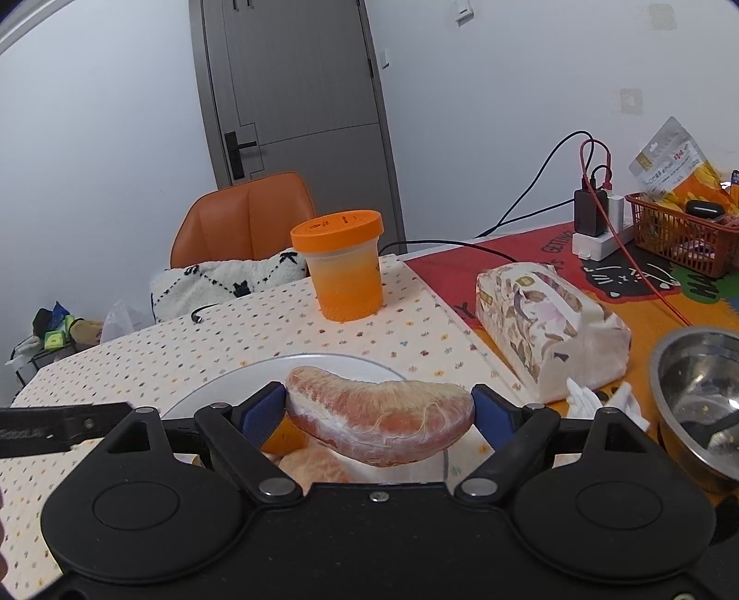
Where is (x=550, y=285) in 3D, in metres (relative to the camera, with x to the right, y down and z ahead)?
(0.129, -0.015, 0.239)

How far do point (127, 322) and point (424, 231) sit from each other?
4.825ft

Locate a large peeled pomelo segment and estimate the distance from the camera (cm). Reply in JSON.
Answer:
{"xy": [379, 423], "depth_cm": 11.1}

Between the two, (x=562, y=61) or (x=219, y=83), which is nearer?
(x=562, y=61)

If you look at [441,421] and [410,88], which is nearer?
[441,421]

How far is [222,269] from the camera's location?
804 mm

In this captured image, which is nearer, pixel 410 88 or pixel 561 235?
pixel 561 235

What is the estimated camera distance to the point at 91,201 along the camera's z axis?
3.996 ft

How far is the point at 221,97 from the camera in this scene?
127.0 centimetres

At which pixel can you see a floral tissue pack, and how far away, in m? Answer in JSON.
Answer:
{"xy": [550, 323], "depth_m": 0.214}

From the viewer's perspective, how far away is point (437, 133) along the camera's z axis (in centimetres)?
117.8

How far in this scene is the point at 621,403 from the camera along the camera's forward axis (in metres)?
0.17

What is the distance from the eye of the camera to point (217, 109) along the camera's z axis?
1.29 meters

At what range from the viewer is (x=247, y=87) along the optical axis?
1297 mm

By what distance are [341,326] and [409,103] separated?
128.0 cm

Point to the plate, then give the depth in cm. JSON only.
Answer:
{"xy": [231, 383], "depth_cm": 24.8}

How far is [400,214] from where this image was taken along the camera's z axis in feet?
5.84

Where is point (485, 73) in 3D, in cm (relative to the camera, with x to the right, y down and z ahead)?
(30.5, -66.3, 79.6)

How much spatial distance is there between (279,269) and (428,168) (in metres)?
0.86

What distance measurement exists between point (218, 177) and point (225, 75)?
50.8 cm
